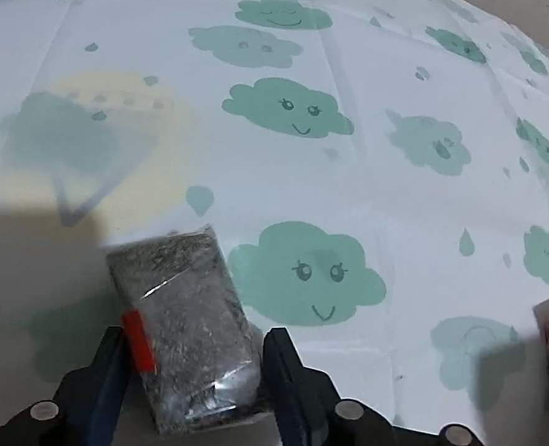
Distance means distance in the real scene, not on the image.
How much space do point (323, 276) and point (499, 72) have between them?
307 mm

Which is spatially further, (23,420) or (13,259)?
(13,259)

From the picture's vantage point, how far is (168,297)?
0.107m

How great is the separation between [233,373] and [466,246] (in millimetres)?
141

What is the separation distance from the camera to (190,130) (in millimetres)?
169

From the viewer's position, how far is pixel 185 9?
8.63 inches

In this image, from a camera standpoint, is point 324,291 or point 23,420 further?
point 324,291

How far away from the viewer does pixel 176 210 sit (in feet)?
0.485

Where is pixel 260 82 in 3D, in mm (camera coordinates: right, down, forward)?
(-5, -76, 197)

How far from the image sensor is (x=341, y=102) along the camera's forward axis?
0.206 m

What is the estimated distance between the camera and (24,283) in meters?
0.117

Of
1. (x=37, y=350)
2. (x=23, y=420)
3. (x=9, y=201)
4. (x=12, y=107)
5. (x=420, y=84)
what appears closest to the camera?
(x=23, y=420)

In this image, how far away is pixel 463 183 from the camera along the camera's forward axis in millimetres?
205

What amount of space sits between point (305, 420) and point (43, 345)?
0.302 feet

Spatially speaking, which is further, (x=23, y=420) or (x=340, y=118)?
(x=340, y=118)

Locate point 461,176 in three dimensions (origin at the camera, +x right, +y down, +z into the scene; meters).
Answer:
(0.112, -0.028, 0.207)

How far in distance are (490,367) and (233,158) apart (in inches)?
6.20

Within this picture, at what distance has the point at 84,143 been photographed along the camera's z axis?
0.496 ft

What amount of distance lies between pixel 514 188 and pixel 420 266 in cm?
11.8

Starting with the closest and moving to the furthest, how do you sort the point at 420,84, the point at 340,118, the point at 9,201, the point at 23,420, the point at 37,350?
the point at 23,420 → the point at 37,350 → the point at 9,201 → the point at 340,118 → the point at 420,84

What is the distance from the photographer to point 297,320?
14.0 centimetres

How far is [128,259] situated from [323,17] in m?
0.234

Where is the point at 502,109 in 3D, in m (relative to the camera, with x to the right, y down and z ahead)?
(0.194, -0.094, 0.269)
